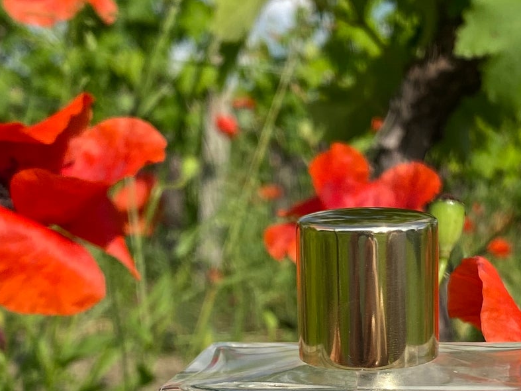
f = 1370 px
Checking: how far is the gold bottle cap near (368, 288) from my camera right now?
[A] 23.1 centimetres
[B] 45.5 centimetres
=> A
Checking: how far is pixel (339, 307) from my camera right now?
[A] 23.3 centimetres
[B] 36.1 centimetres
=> A
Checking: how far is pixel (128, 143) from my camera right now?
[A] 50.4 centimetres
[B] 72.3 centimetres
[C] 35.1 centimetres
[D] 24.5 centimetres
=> C
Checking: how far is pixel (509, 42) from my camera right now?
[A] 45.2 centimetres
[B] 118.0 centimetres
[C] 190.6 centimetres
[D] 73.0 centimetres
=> A
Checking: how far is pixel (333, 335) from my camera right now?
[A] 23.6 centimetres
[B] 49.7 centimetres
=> A
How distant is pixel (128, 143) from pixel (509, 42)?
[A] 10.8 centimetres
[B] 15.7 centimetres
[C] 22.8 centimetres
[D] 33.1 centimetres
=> B
